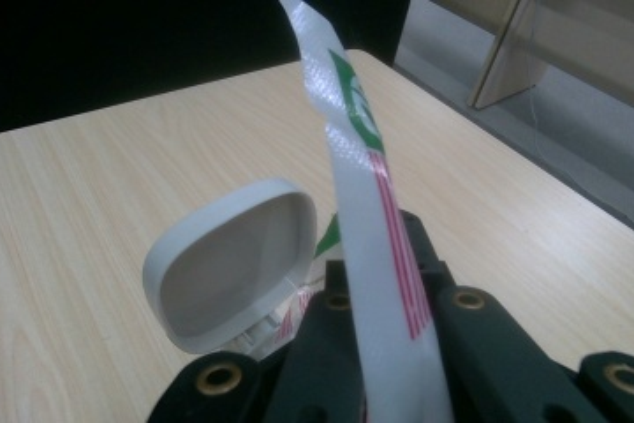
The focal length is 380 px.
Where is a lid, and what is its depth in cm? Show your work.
Position in the image: (235, 263)
Edge pixels: (156, 314), (314, 209)
Span in the image = sqrt((314 - 156)^2 + (314 - 209)^2) = 190 px
Actual span: about 7.3 cm
Depth = focal length * actual span / span in the image = 380 * 7.3 / 190 = 14.6 cm
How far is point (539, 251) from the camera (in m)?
0.39
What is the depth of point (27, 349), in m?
0.26
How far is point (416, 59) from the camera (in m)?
2.27
